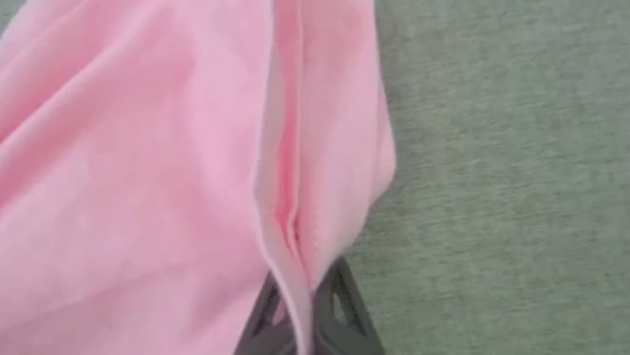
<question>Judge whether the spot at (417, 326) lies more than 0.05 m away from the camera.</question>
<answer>yes</answer>
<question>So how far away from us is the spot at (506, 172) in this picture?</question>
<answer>about 0.118 m</answer>
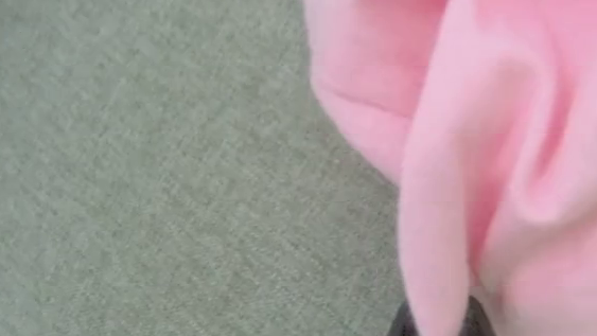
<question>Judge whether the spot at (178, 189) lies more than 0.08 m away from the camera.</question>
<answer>yes</answer>
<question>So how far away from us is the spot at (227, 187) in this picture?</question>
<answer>about 0.138 m</answer>
